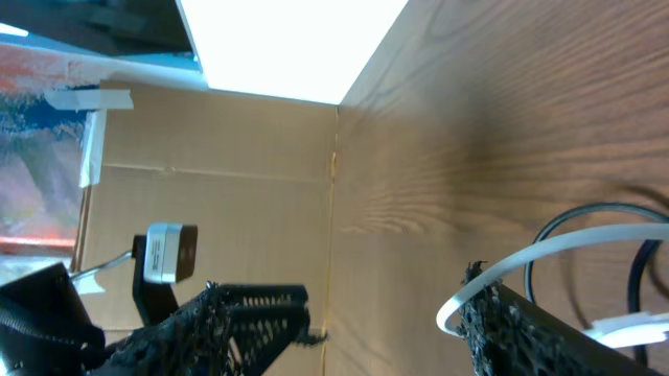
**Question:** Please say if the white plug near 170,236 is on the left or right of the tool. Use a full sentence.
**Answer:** Relative to my fingers, the white plug near 170,236 is on my left.

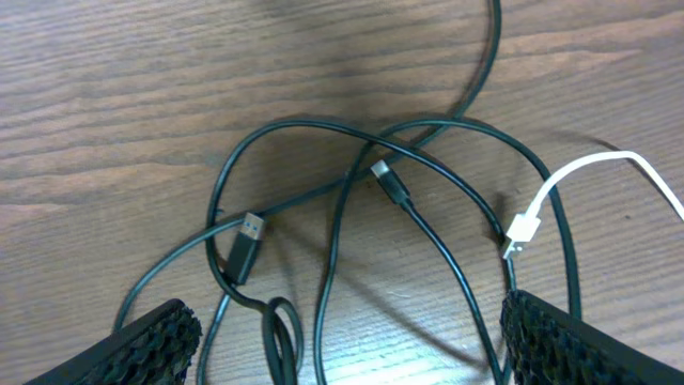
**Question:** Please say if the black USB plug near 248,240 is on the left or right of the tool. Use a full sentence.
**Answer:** Relative to my fingers, the black USB plug near 248,240 is on my left.

